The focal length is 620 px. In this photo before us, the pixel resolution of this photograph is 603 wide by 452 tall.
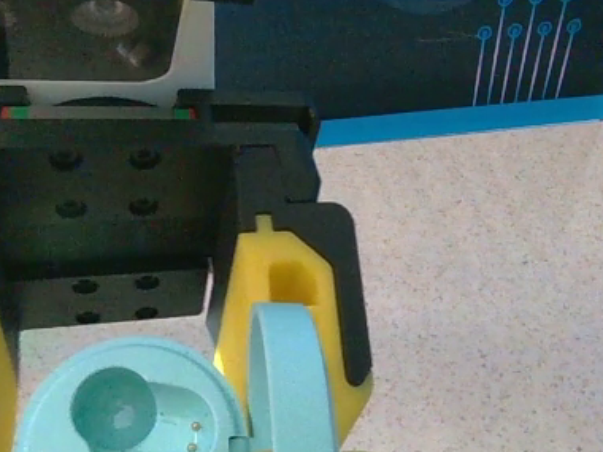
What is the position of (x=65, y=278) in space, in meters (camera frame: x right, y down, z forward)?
(-0.057, 0.013, 0.149)

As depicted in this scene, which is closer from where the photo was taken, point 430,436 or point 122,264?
point 122,264

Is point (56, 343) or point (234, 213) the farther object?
point (56, 343)

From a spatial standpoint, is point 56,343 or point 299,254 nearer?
point 299,254

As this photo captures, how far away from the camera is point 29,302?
0.496 feet

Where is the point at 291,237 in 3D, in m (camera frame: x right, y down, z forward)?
(-0.002, 0.002, 0.131)

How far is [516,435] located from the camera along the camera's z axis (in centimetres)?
43.9

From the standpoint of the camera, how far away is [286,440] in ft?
0.250

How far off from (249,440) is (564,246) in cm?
54.7

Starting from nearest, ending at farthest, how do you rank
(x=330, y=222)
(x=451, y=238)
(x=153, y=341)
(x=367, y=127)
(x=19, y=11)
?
(x=19, y=11), (x=153, y=341), (x=330, y=222), (x=451, y=238), (x=367, y=127)

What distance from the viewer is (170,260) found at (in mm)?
158

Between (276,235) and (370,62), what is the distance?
0.663 meters

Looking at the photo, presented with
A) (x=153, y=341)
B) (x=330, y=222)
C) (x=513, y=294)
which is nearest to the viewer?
(x=153, y=341)

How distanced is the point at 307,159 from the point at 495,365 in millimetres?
397

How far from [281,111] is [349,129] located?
633 mm

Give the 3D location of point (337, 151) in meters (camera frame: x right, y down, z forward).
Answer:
(0.042, -0.086, 0.725)

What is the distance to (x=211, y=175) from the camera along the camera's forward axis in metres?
0.142

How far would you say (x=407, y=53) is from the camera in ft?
2.475

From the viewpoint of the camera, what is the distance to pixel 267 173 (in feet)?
0.450

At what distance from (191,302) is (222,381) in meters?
0.058

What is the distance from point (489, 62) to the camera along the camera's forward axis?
775mm

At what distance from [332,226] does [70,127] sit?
0.058 m

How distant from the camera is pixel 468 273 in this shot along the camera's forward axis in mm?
566
